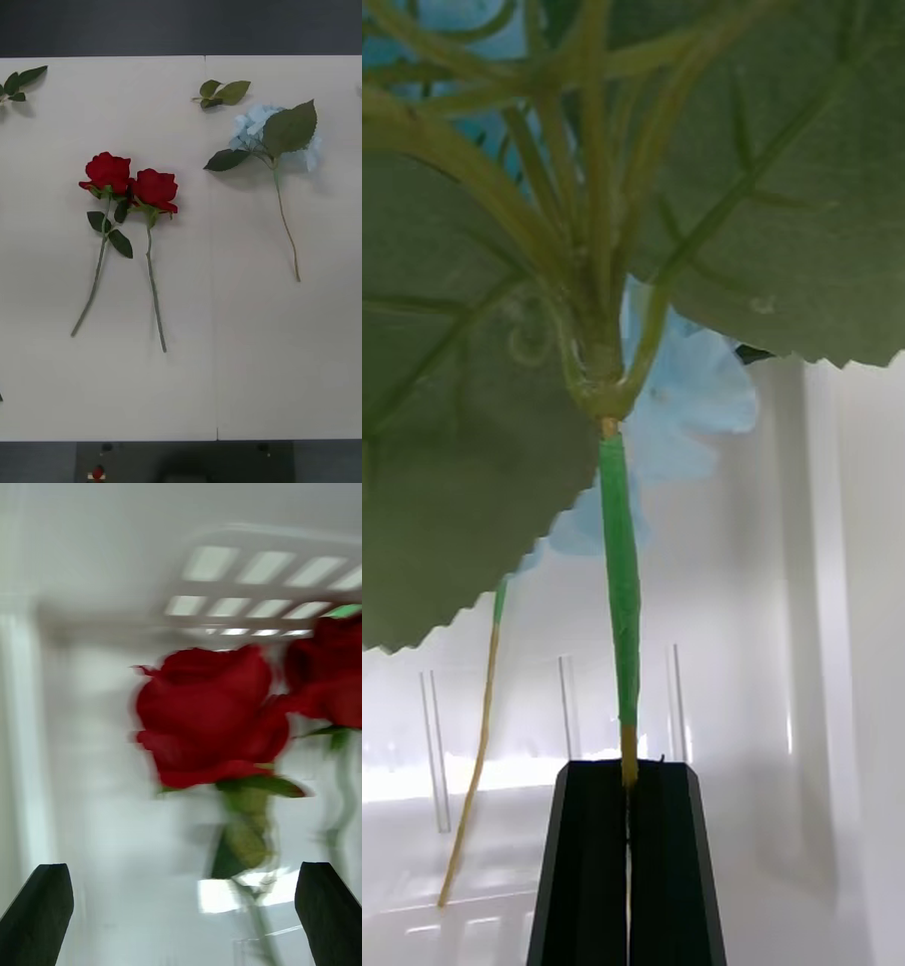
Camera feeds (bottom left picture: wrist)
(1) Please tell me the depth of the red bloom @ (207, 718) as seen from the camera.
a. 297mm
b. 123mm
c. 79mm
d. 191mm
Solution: b
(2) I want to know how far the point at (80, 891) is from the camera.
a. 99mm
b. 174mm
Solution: b
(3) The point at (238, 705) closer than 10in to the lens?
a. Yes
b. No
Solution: a
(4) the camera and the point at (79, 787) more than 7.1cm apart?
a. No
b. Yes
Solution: b
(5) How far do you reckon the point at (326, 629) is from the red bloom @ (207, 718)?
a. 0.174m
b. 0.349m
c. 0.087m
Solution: c
